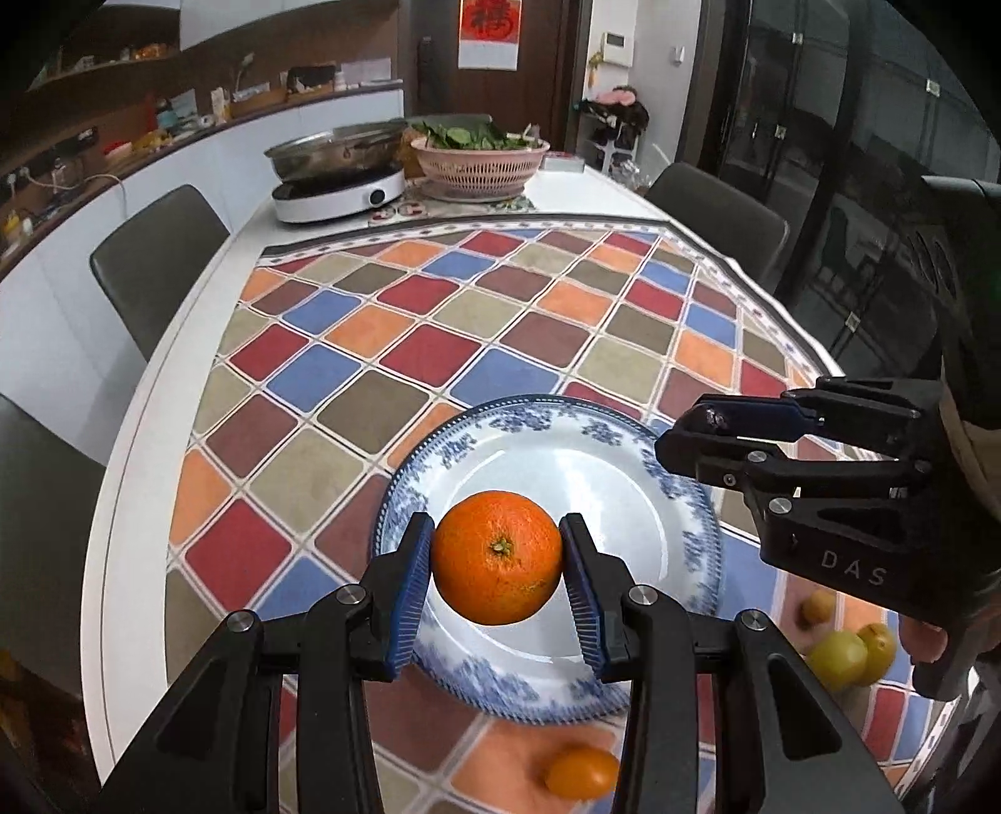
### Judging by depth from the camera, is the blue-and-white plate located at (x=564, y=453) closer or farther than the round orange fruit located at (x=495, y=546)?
Farther.

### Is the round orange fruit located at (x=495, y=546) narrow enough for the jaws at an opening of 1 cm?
No.

